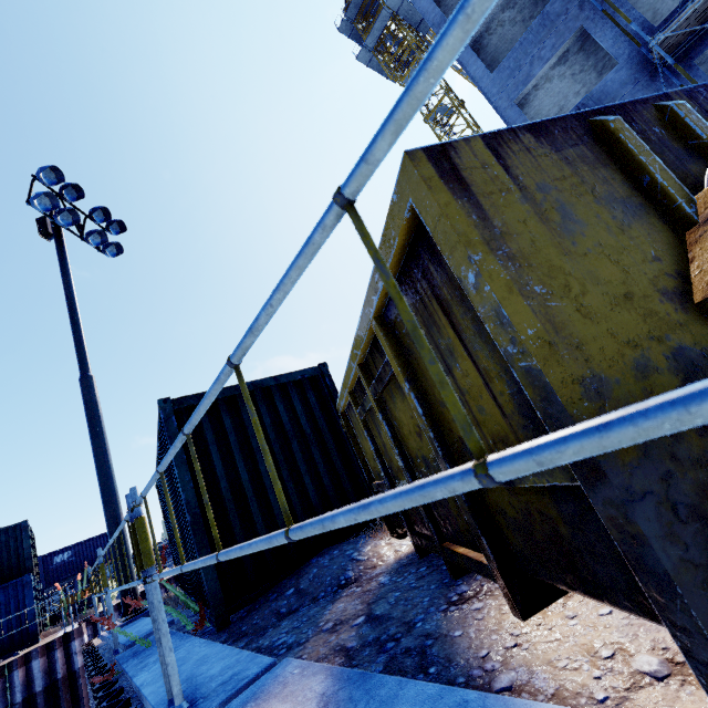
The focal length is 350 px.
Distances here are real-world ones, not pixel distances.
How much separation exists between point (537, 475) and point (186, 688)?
2963 mm

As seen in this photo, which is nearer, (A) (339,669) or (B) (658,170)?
(B) (658,170)

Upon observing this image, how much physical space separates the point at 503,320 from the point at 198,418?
112 centimetres

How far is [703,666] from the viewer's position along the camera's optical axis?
0.76m

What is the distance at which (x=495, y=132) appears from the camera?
3.99 feet

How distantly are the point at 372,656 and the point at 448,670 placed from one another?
561 mm

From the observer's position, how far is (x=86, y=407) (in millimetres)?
8719

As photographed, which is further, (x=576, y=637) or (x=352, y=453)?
(x=352, y=453)

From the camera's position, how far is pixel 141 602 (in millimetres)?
3898

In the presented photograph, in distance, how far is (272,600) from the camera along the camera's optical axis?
3682 millimetres

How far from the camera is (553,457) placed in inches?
15.9

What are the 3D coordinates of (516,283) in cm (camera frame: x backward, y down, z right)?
(-99, -20, 45)

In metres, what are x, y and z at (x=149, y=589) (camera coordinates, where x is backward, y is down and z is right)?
(-2.52, 1.67, -1.45)

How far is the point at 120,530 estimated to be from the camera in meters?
3.35

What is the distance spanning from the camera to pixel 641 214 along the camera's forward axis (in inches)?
45.1

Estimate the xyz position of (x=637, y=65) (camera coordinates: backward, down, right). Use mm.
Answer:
(-11852, -9648, 9500)

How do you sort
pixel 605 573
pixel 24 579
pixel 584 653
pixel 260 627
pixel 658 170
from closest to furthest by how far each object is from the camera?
pixel 605 573 → pixel 658 170 → pixel 584 653 → pixel 260 627 → pixel 24 579

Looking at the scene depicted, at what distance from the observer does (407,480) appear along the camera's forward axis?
2.53 m

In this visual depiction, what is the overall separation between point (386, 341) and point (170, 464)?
403 centimetres

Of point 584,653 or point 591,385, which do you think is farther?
point 584,653

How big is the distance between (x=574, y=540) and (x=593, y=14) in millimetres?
18737

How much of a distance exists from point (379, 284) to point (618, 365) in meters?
1.04

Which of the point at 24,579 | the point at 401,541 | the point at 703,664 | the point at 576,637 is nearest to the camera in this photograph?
the point at 703,664
